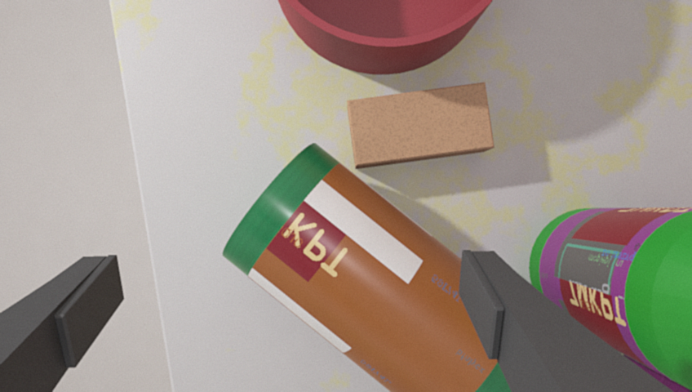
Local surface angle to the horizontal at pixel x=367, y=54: 89°
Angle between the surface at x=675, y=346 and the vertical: 31°
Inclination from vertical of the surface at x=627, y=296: 1°
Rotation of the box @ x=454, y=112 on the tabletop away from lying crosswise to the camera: 8°
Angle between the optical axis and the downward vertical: 1°
